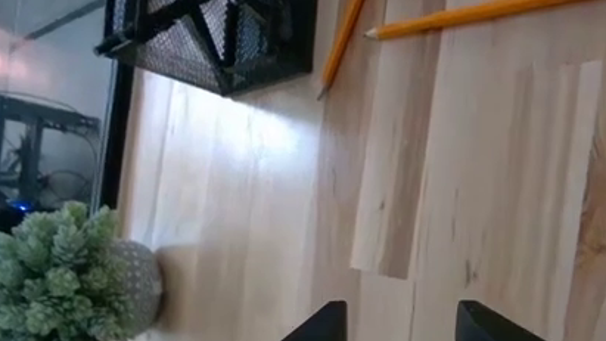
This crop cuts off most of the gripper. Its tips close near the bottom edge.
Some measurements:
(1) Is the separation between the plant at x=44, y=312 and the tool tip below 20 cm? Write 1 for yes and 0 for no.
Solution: 0
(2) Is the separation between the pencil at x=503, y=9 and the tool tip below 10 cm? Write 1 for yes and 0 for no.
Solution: 0
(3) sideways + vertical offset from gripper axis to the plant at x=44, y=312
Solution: left by 24.5 cm, down by 10.9 cm
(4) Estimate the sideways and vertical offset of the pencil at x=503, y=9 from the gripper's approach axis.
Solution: right by 5.6 cm, up by 8.4 cm
